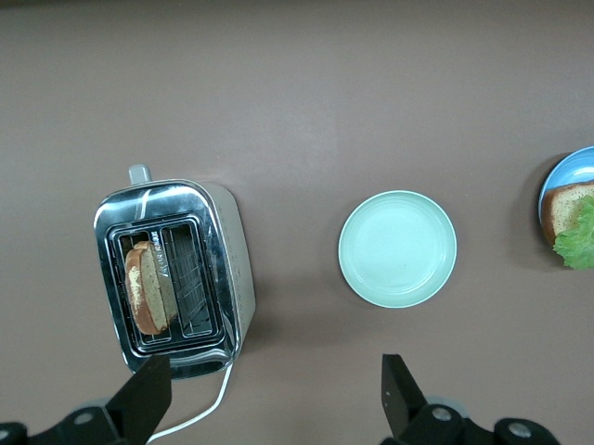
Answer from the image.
Query: Tell me the distance from the viewpoint to point (269, 239). Measure in millimetres. Roughly is fine. Number only.
Result: 615
Query: Tell me the distance from the viewpoint to point (275, 407). Measure in millimetres. Roughly is fine. Number only.
Result: 643
Query: Tell me the distance from the viewpoint to point (468, 115). Measure in millimetres. Roughly is fine. Number only.
Result: 600
